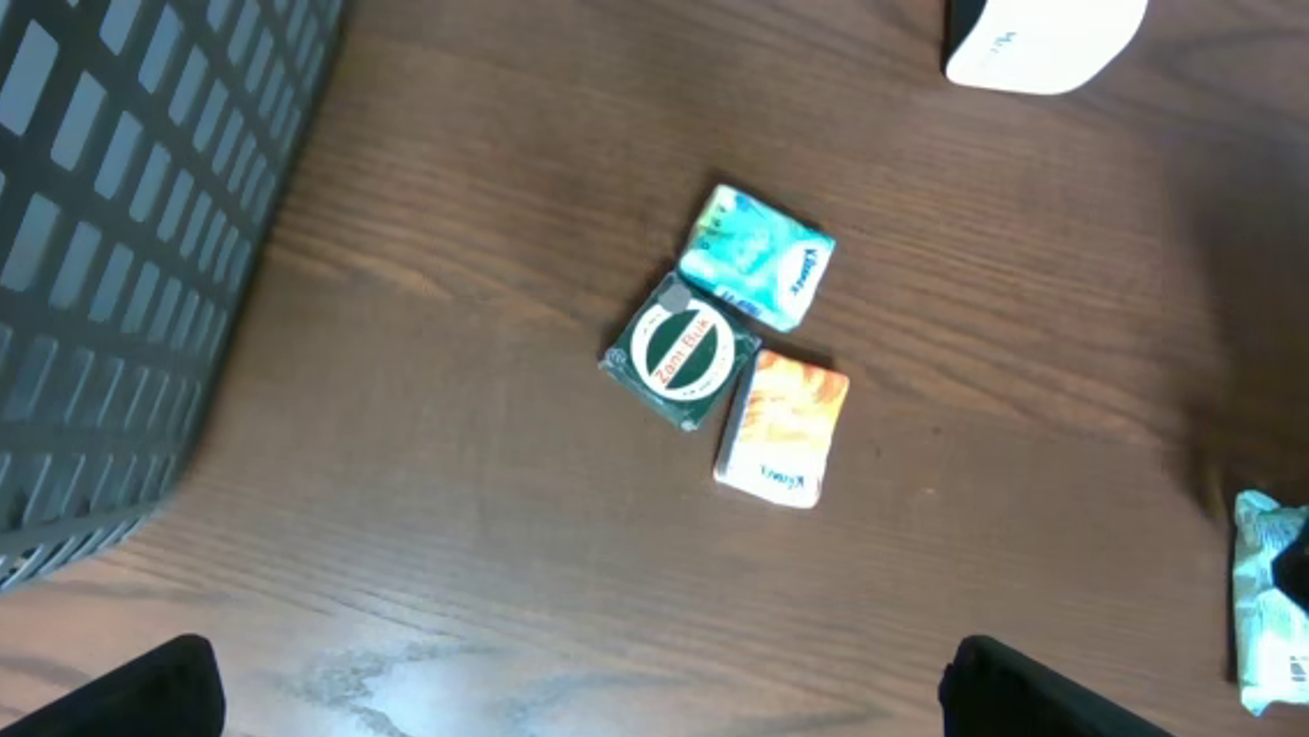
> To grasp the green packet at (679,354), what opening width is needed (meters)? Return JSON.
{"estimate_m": 0.064}
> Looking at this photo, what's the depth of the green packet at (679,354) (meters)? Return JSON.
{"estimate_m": 0.400}
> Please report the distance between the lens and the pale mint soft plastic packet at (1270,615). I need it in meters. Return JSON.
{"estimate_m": 0.425}
